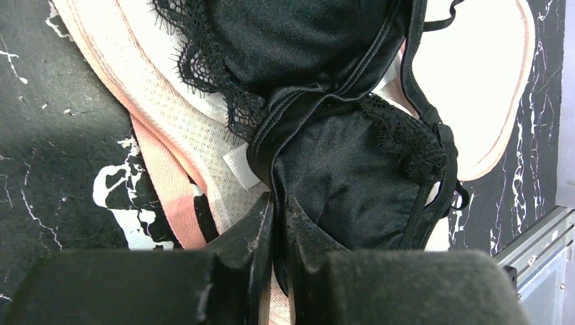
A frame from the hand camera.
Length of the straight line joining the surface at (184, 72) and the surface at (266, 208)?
Roughly 6.6 cm

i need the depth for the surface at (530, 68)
Roughly 30.6 cm

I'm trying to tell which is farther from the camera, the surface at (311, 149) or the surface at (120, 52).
The surface at (311, 149)

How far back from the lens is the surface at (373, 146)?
Roughly 17.4 cm

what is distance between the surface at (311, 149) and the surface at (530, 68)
Roughly 30.6 cm

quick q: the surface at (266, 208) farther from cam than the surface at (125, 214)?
No

